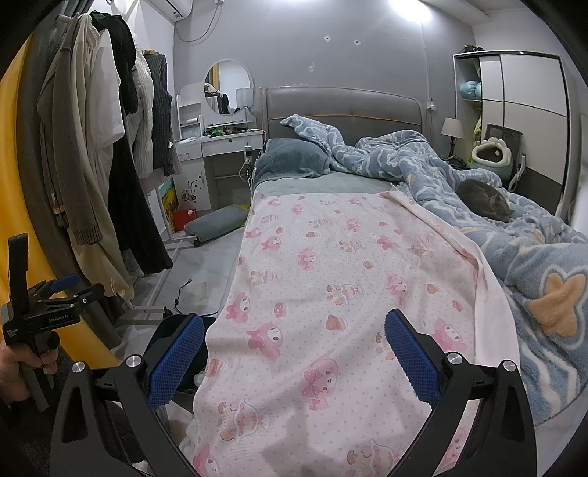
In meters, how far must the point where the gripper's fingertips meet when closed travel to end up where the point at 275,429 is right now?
0.158

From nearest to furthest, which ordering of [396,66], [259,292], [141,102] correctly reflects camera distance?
[259,292]
[141,102]
[396,66]

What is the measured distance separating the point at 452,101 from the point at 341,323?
279.0 cm

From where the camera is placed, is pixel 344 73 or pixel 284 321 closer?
pixel 284 321

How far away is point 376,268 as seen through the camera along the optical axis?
1.359ft

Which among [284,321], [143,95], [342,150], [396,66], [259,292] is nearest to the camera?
[284,321]

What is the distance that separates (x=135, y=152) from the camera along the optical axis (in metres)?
0.843

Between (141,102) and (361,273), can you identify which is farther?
(141,102)

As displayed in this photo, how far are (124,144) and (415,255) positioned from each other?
862 mm

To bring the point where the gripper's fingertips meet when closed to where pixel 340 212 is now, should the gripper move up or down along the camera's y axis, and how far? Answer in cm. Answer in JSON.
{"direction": "up", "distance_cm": 14.1}

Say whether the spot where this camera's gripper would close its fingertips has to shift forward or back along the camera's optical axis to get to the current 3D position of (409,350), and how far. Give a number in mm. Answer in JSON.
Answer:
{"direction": "back", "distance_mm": 49}

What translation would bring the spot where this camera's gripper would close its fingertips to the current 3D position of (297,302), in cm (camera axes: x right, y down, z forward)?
(0.5, 5.1, 22.1)

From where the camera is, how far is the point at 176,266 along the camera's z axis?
1224mm

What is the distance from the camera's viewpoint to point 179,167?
1099 millimetres

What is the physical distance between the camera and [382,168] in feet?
3.139

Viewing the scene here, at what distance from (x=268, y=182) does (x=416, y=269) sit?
0.796 m

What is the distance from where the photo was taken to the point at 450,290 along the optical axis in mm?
337

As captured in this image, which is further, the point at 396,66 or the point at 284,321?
the point at 396,66

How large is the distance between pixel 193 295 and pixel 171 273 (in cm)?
28.6

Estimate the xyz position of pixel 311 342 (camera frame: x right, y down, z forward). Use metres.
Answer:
(0.023, 0.126, 0.281)

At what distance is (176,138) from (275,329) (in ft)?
6.433

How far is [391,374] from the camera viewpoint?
22.1 cm

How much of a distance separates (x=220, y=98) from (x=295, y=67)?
708 millimetres

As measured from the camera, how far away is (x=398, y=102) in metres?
1.607

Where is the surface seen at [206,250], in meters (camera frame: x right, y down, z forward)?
(-0.557, 0.018, 1.374)

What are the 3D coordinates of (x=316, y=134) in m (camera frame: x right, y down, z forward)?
(0.146, -0.718, 1.301)

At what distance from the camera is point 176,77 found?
1404mm
